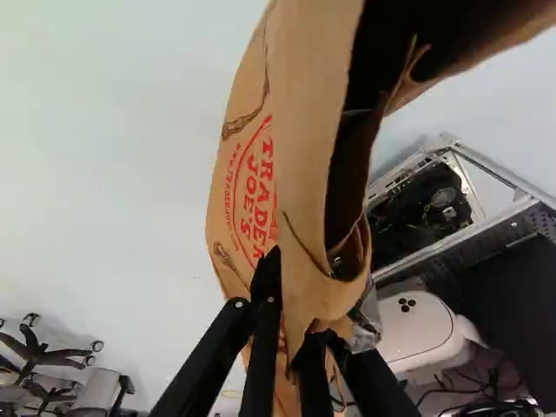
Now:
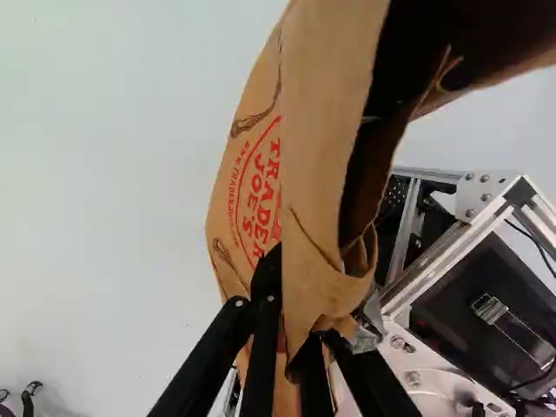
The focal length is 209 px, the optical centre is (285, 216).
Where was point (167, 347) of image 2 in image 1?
[172, 293]
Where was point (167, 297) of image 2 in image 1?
[169, 253]
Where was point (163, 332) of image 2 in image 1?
[167, 281]
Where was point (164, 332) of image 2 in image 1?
[168, 281]
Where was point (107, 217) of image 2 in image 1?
[75, 160]
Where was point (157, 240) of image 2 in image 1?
[152, 194]
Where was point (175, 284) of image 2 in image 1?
[178, 241]
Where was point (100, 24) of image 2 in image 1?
out of view
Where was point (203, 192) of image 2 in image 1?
[214, 139]
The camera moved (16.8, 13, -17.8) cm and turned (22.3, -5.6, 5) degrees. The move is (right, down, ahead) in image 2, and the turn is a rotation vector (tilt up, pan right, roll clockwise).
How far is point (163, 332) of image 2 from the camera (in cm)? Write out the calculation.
Match in image 1: (167, 281)
Lens distortion: small
With the camera's turn undone = (167, 281) rotated by (-22.3, 5.6, -5) degrees = (179, 394)
Disparity in y = 394 - 332 = 62 px
Pixels from centre = 394 - 216 = 178 px
Depth = (focal length * move down - pixels from centre * move ahead) / disparity = (209 * 13 - 178 * (-17.8)) / 62 = (2717 - (-3168.4)) / 62 = 5885.4 / 62 = 94.9 cm
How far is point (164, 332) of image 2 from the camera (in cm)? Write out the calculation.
Match in image 1: (168, 281)
Lens distortion: small
With the camera's turn undone = (168, 281) rotated by (-22.3, 5.6, -5) degrees = (180, 394)
Disparity in y = 394 - 332 = 62 px
Pixels from centre = 394 - 216 = 178 px
Depth = (focal length * move down - pixels from centre * move ahead) / disparity = (209 * 13 - 178 * (-17.8)) / 62 = (2717 - (-3168.4)) / 62 = 5885.4 / 62 = 94.9 cm
